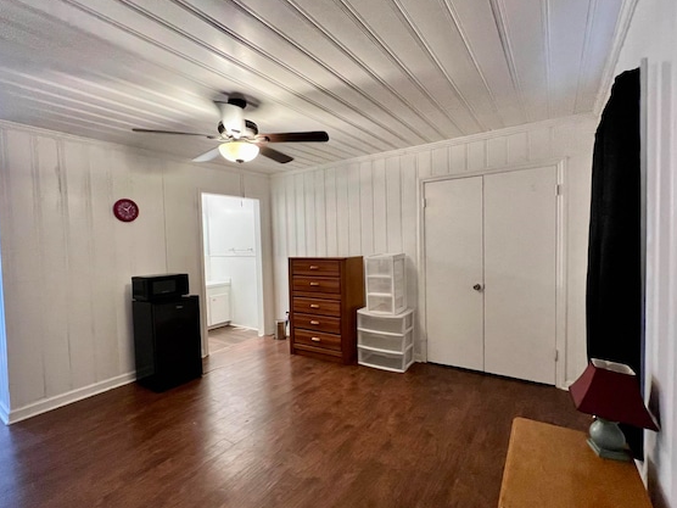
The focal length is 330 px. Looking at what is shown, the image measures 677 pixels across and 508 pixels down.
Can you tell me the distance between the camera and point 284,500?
1.78 metres

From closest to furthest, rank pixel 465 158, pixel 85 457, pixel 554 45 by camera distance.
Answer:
pixel 554 45, pixel 85 457, pixel 465 158

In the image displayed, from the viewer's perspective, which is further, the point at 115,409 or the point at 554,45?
the point at 115,409

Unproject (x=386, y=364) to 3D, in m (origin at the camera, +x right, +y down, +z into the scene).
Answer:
(0.55, 1.26, 3.71)

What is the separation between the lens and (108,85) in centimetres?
214

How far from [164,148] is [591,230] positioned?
12.6ft

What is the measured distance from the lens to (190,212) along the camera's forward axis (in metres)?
4.07

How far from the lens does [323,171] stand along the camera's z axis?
4501mm

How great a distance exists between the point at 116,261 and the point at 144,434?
5.87ft

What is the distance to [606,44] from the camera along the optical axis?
180 centimetres

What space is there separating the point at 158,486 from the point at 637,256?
2679 mm

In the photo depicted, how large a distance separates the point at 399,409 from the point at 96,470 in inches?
83.8

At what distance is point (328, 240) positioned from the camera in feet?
14.8

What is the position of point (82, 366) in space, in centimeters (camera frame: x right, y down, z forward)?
(-243, 106, 313)

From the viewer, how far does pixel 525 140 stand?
3.14 metres

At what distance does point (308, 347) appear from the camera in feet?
13.5

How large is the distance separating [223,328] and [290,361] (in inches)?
85.1

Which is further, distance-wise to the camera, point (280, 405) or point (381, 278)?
point (381, 278)

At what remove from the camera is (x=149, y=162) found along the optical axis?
365 centimetres

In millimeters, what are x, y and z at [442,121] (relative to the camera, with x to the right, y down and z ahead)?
(945, -1200, 2972)

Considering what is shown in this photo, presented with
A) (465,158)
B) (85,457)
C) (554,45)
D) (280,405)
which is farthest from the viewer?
(465,158)

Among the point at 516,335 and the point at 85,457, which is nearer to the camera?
the point at 85,457

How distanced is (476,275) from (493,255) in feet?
0.90
